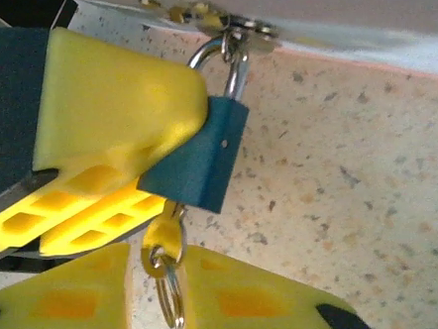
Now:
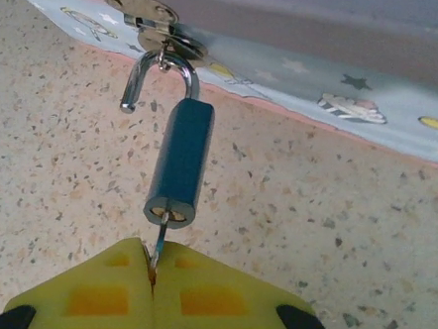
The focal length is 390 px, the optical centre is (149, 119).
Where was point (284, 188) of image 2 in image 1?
[421, 224]
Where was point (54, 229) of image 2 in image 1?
hidden
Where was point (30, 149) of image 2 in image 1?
hidden
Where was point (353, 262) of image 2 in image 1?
out of view
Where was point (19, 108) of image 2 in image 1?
hidden
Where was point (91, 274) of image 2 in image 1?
on the gripper
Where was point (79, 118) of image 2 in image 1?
hidden
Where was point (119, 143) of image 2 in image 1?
hidden
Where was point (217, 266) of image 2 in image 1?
on the gripper
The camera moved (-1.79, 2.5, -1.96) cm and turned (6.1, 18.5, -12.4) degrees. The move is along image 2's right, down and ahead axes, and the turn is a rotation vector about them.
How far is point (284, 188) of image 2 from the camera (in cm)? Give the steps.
Match in image 1: (421, 224)
Lens distortion: small
Without the rotation = (421, 224) rotated by (-6.1, -18.5, 12.4) degrees = (242, 290)
Disparity in y = 290 - 188 = 102 px
Pixels from centre = 290 - 119 = 171 px
Depth = (focal length · move down - pixels from centre · move ahead) / disparity = (390 · 2.5 - 171 · (-1.96)) / 102 = (975 - (-335.16)) / 102 = 1310.16 / 102 = 12.8 cm
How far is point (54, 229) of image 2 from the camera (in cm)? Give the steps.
Match in image 1: hidden, so can't triangulate
Depth ≈ 16.2 cm
